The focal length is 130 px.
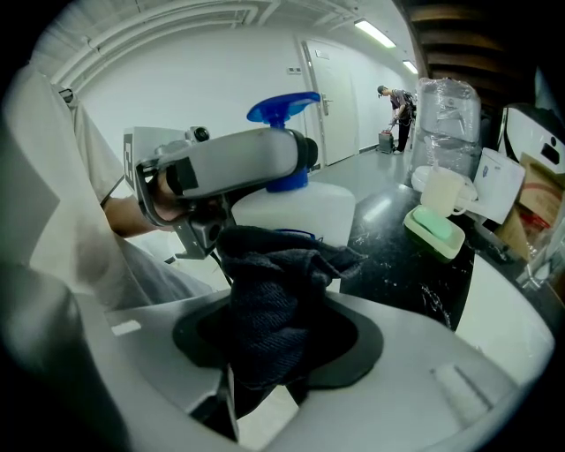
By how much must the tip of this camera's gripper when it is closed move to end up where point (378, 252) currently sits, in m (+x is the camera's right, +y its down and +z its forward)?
(0.170, -0.006, 0.084)

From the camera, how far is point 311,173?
209.3 cm

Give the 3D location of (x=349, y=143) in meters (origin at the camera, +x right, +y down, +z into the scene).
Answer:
(1.288, -1.492, 2.112)

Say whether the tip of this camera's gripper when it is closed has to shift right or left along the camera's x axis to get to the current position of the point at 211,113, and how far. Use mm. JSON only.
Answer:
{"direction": "left", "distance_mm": 749}

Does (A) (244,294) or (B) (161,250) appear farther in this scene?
(B) (161,250)

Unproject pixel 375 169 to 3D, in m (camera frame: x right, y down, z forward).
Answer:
(1.524, -0.854, 1.783)

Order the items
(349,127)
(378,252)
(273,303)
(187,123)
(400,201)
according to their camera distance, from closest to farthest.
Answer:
1. (273,303)
2. (378,252)
3. (400,201)
4. (187,123)
5. (349,127)

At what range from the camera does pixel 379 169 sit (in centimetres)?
176.0

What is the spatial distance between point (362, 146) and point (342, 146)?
62.5 cm

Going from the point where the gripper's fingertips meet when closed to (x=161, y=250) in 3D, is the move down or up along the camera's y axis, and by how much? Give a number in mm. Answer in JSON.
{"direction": "down", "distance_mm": 329}

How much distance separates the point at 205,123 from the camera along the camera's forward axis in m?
1.159

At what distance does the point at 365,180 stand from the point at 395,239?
6.070ft

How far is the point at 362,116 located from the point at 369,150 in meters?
0.766

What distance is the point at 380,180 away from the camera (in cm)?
156.2

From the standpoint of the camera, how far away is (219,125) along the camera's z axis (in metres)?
1.244

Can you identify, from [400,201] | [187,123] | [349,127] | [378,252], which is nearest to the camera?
[378,252]

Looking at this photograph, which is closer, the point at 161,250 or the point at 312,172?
the point at 161,250

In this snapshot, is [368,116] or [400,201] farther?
[368,116]

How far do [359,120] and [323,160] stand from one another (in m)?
1.180

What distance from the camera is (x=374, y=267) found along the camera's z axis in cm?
17.4

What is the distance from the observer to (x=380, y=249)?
0.193 metres

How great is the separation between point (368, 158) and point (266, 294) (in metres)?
2.945

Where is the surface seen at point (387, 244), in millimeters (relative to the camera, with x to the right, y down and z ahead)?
(187, 36, 196)

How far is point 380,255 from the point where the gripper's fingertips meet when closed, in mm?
188

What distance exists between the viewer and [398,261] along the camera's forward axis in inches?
6.54

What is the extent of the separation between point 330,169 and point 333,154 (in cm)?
32.8

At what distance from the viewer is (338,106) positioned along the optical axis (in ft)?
5.412
